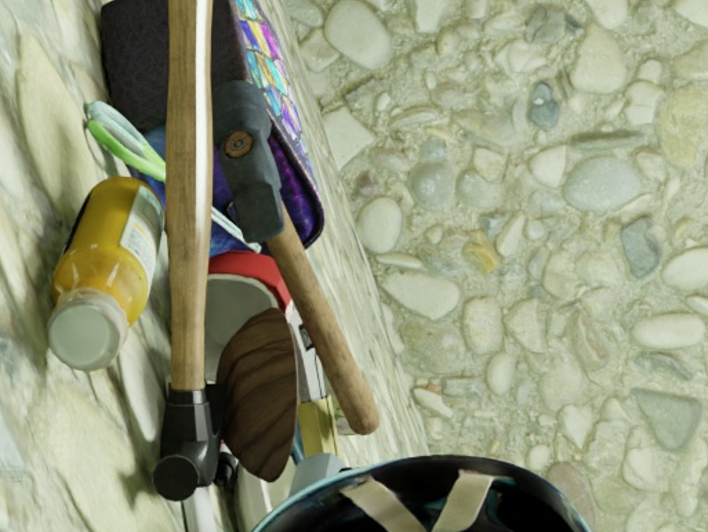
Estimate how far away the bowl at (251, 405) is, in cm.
85.9
